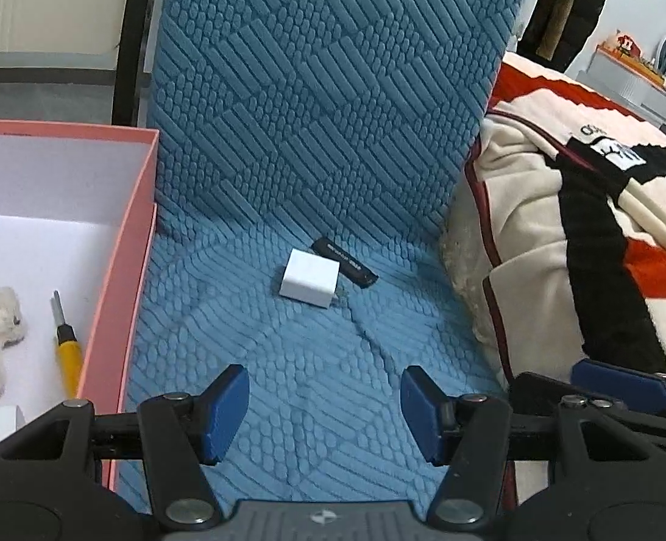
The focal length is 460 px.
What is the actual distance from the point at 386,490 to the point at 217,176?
13.63 inches

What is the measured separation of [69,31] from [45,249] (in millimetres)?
226

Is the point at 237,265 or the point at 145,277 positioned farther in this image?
the point at 237,265

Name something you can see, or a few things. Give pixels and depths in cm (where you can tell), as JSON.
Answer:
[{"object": "black stick", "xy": [345, 263]}, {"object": "blue cushion", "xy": [303, 362], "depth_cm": 39.9}]

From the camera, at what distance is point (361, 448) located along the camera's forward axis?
1.141ft

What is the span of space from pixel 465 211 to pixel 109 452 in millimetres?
504

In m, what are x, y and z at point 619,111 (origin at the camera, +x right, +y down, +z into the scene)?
(0.626, -0.346, 0.810)

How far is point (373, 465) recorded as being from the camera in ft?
1.109

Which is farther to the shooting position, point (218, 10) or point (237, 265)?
point (237, 265)

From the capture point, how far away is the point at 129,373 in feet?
1.069

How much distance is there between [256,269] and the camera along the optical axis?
481 millimetres

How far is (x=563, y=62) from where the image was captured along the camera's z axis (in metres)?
1.420

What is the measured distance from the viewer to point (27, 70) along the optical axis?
60.67 inches

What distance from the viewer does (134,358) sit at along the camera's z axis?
35.0cm

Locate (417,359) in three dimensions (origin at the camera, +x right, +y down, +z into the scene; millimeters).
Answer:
(83, 88, 441)

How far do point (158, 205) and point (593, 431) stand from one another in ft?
1.512

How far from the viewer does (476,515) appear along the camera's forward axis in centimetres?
5.9

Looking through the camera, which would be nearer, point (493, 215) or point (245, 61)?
point (245, 61)
